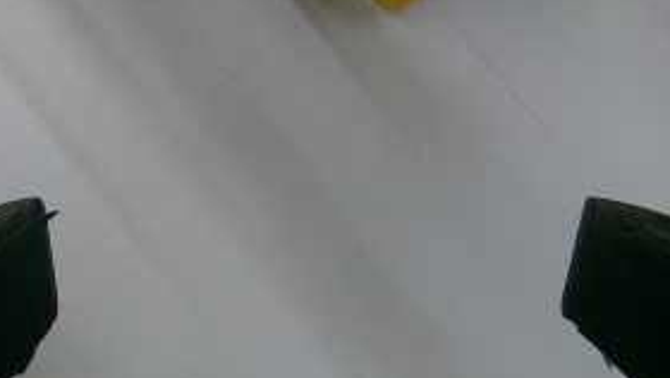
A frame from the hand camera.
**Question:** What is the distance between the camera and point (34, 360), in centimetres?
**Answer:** 25.6 cm.

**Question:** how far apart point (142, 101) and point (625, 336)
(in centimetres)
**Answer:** 25.7 cm.

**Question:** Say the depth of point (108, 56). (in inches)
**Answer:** 10.9 in.

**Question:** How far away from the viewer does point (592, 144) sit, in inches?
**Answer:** 12.8 in.

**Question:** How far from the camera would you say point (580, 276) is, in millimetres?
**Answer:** 93 mm.

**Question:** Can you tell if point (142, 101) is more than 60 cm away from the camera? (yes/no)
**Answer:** No.

